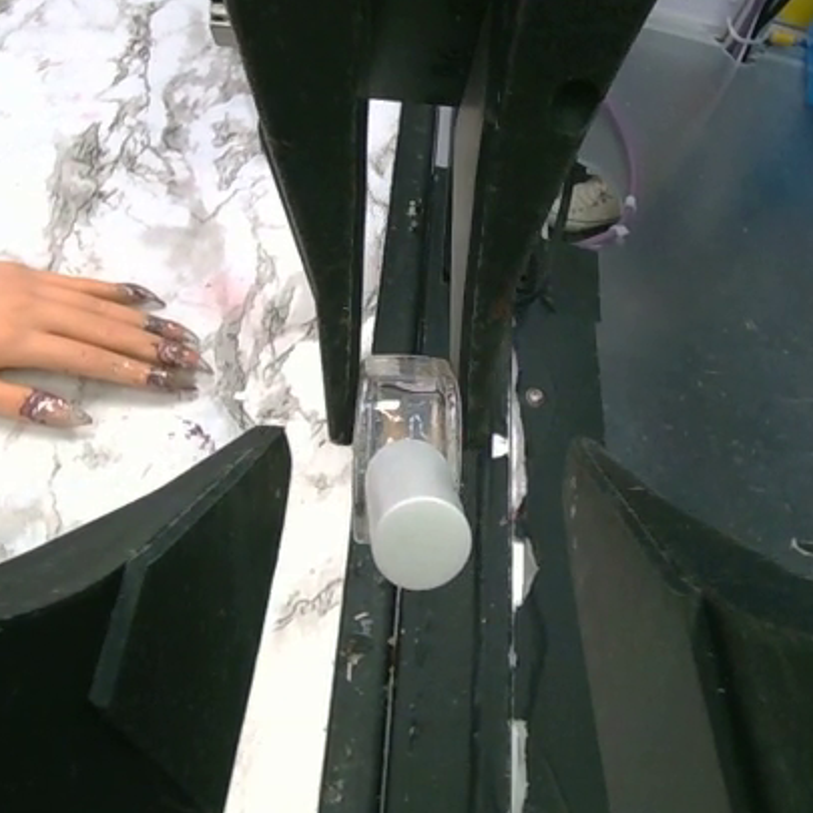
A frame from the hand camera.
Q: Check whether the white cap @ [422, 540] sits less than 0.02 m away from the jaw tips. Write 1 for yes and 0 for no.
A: 0
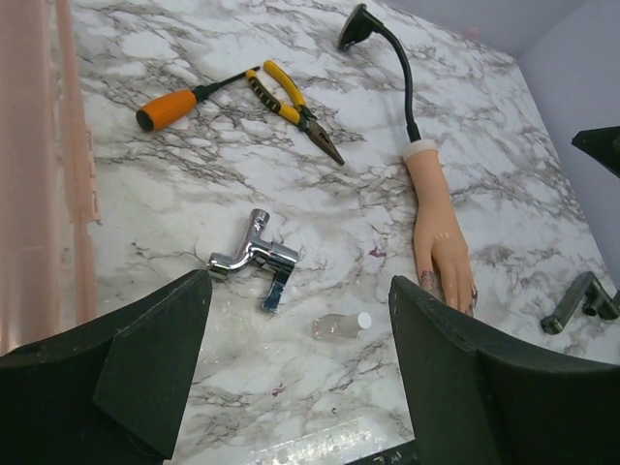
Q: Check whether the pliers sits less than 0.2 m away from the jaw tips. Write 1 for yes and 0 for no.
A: 0
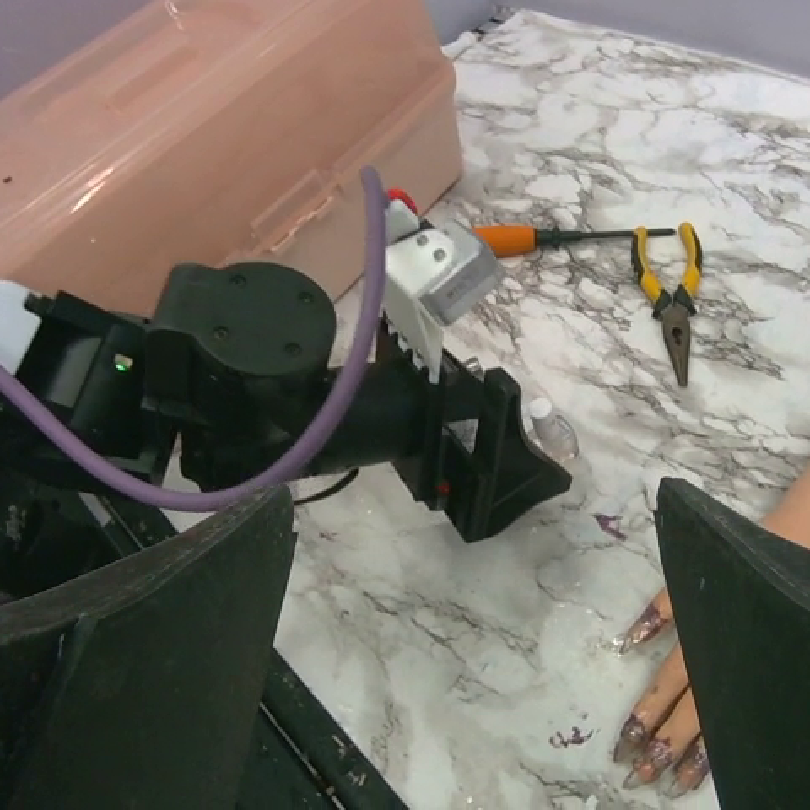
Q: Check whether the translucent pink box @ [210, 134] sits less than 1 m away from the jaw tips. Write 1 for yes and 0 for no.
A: 1
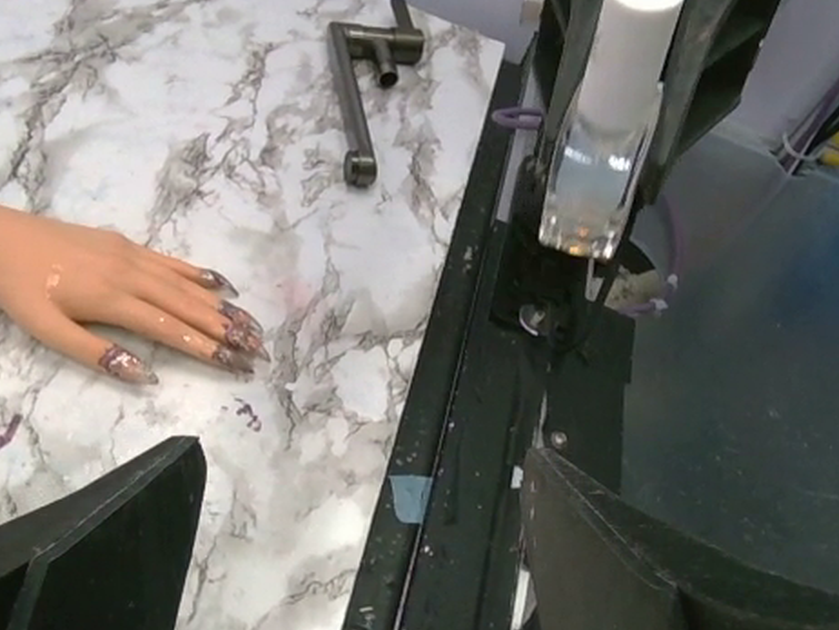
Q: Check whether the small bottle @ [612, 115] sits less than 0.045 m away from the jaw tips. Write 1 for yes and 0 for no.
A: 0
